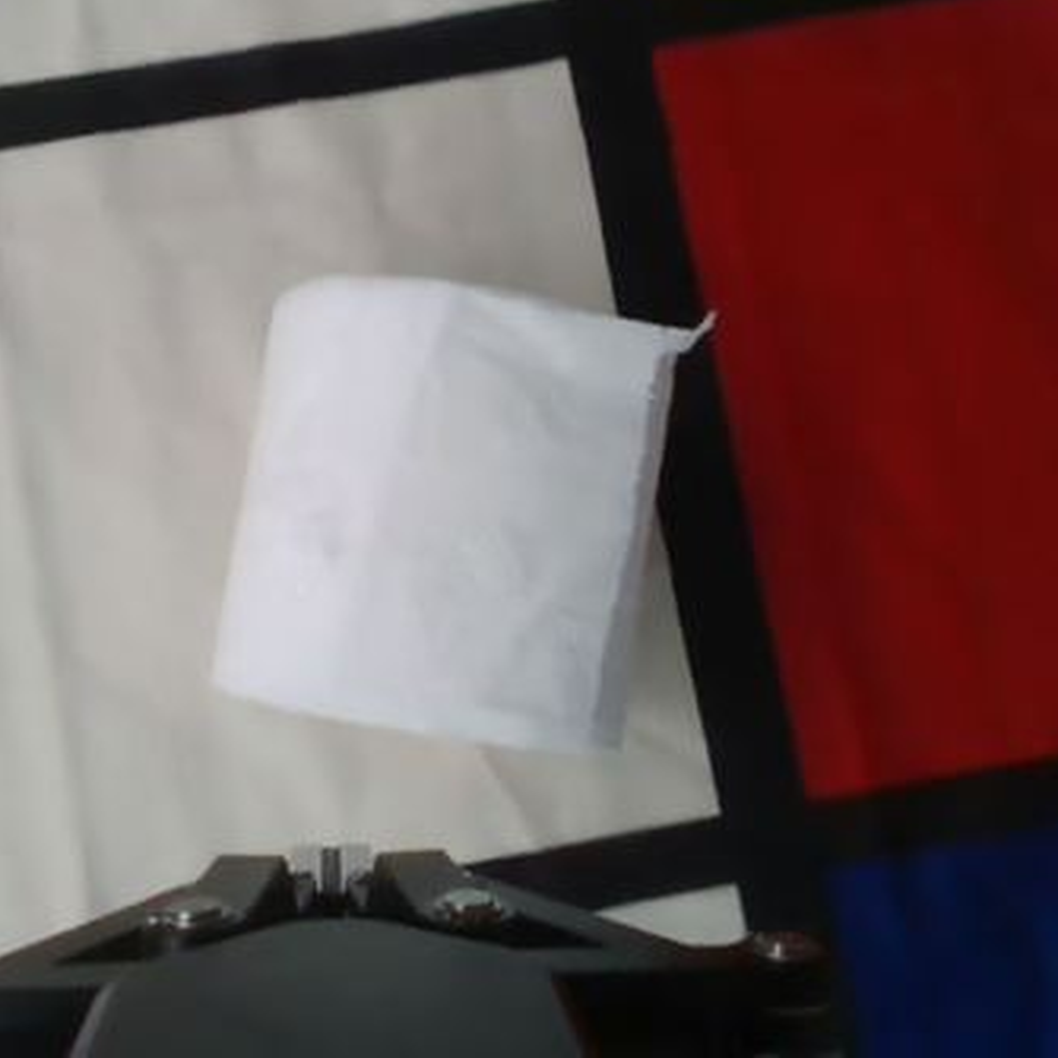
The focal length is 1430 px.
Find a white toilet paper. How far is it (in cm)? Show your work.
Location: (445, 530)
Edge pixels: (410, 728), (493, 292)
Apparent size = √((493 − 410)² + (728 − 292)²) = 444 px
Real size ≈ 10.5 cm
Depth = focal length × real size / apparent size = 1430 × 10.5 / 444 = 33.8 cm
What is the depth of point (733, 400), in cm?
45.0
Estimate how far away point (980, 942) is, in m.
0.44
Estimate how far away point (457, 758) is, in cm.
43.5
